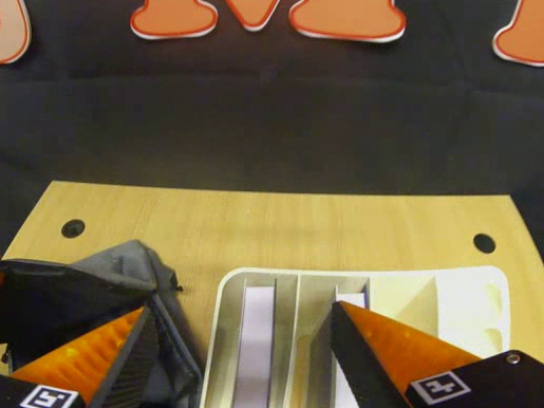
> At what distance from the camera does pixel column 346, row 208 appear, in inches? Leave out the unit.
26.0
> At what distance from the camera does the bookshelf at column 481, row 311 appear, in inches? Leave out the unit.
12.6
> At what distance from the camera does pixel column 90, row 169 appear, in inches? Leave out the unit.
25.5
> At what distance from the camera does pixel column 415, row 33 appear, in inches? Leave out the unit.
14.2
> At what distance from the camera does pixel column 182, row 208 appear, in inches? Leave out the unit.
26.2
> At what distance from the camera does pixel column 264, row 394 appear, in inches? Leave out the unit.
8.7
